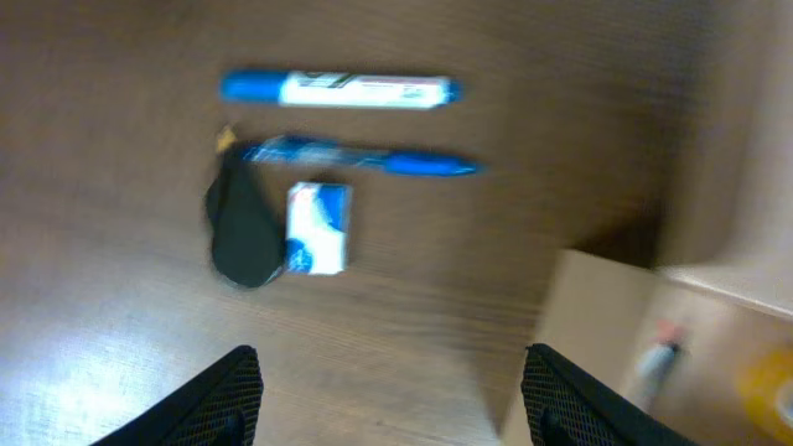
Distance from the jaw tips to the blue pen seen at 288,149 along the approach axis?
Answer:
17.5 centimeters along the approach axis.
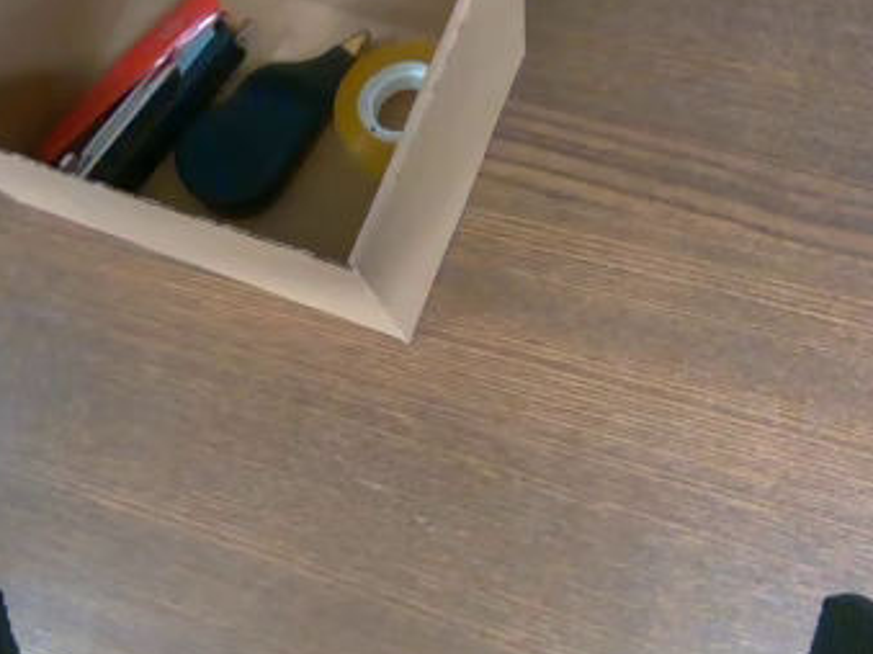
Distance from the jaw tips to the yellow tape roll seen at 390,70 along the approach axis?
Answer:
28.1 centimeters along the approach axis.
